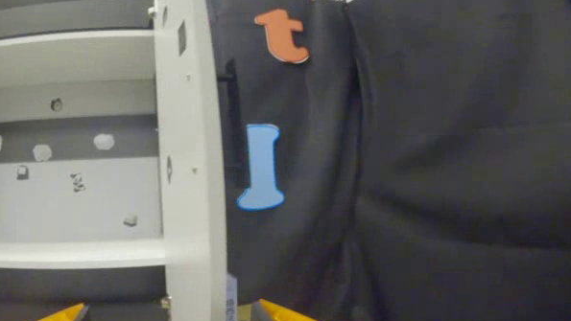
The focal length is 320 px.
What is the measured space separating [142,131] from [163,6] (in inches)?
17.31

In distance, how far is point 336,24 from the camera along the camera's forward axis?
4.184 feet

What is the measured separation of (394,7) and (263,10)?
565 mm

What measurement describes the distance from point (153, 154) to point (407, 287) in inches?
38.88

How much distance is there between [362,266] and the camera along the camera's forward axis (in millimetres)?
1150

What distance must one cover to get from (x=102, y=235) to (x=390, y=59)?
4.012ft

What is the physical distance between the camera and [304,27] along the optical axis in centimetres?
122.2

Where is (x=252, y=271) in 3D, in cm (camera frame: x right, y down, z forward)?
(-9.5, 44.5, 102.5)

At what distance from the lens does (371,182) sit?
46.08 inches

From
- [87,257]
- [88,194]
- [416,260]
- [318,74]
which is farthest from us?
[318,74]

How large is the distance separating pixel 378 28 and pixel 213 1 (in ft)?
2.28

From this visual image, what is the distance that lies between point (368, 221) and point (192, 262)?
3.222 feet

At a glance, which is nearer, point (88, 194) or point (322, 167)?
point (88, 194)

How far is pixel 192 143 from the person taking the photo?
28.7 centimetres

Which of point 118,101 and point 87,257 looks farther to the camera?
point 118,101

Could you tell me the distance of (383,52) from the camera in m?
1.16

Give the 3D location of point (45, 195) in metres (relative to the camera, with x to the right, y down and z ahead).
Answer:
(-0.598, 0.099, 0.595)

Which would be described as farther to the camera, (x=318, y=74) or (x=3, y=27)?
(x=318, y=74)

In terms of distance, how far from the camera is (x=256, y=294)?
1.03 metres

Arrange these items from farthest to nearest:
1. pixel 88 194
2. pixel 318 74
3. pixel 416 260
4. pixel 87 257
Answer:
pixel 318 74 → pixel 416 260 → pixel 88 194 → pixel 87 257

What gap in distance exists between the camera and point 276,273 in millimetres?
1059

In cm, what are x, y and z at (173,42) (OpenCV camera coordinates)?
(-13.2, -17.8, 35.4)

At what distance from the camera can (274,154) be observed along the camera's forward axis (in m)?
1.08
